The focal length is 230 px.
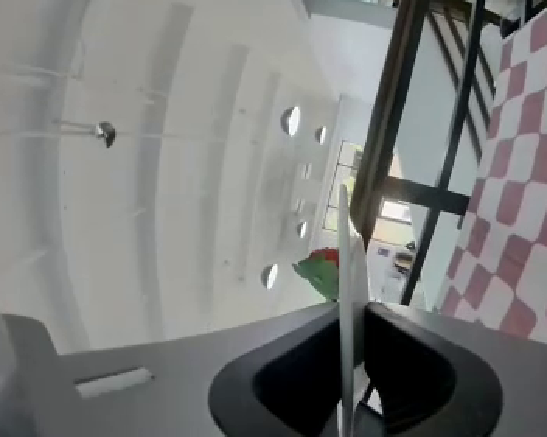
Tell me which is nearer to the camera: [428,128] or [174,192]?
[428,128]

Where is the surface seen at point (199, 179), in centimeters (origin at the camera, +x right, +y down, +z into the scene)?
(-125.0, -62.0, 410.9)

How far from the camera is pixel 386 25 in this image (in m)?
2.206

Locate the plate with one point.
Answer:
(350,280)

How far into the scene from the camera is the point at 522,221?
0.234m

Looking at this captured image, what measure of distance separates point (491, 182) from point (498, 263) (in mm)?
175

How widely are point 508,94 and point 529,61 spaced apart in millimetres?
86

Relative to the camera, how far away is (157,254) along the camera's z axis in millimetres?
3695

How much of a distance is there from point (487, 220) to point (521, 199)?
103mm

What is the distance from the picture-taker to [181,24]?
258.2 cm

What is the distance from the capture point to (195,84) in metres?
3.284

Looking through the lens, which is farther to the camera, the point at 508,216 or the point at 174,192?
the point at 174,192

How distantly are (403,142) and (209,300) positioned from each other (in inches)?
187.04

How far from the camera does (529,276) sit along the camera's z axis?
0.681 ft

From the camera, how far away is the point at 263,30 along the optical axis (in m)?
2.950

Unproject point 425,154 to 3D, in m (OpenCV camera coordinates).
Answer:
(1.254, -0.529, 1.648)

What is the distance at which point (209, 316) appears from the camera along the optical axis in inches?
197.20

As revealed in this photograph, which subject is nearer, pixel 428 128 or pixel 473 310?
pixel 473 310
